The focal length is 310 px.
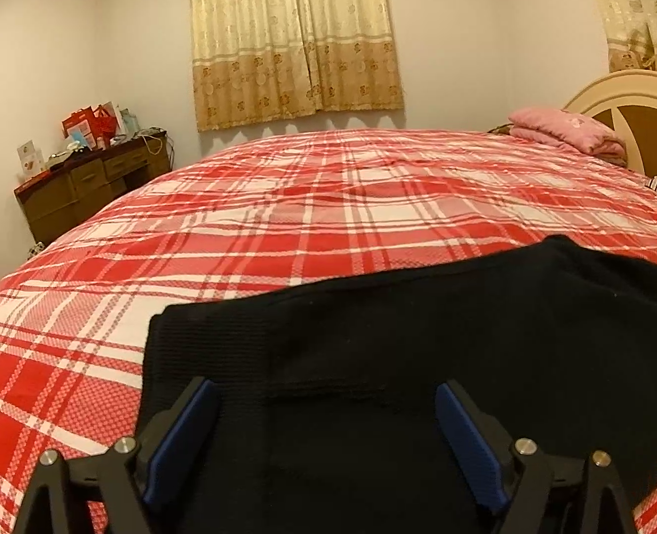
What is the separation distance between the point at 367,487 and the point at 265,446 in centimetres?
3.6

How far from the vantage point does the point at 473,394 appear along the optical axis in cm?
9.7

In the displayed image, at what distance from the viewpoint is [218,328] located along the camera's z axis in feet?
0.374

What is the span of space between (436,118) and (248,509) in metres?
2.360

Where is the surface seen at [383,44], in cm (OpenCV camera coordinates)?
(38.0, -156.6, 167.7)

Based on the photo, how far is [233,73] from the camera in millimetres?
1778

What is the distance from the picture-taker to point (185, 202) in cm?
34.9

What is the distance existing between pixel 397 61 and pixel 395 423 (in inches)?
90.75

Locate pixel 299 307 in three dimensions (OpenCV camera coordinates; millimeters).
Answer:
(-12, 17, 127)

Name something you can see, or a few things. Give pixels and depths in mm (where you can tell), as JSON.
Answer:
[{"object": "folded pink blanket", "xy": [566, 129]}, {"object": "cream headboard", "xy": [650, 110]}, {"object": "bed", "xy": [243, 220], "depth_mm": 274}, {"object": "brown wooden dresser", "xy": [89, 186], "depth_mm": 1233}]

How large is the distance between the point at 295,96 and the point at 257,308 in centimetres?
210.6

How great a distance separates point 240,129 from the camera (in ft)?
6.672

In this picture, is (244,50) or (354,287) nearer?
(354,287)

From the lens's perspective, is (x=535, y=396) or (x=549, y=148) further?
(x=549, y=148)

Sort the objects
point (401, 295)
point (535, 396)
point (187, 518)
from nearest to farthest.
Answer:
point (187, 518)
point (535, 396)
point (401, 295)

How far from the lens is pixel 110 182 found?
144.3 centimetres

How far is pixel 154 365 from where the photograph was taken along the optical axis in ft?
0.343

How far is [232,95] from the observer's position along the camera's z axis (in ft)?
6.093
